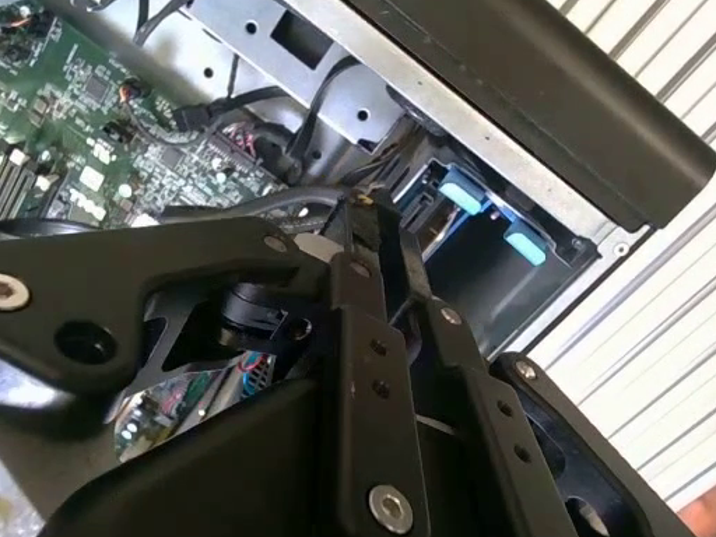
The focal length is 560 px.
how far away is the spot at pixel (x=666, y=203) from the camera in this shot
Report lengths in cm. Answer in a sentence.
The spot at pixel (x=666, y=203) lies at roughly 18.1 cm from the camera.
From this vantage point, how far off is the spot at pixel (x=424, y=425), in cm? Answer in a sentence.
In camera coordinates, the spot at pixel (x=424, y=425) has a depth of 9.1 cm.
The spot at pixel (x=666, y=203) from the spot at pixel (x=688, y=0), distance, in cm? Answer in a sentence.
The straight-line distance between the spot at pixel (x=666, y=203) and the spot at pixel (x=688, y=0) is 19.5 cm.
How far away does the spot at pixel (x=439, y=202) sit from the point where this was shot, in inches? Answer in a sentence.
In this image, the depth of the spot at pixel (x=439, y=202) is roughly 8.3 in.
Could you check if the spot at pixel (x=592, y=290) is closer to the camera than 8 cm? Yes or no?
no
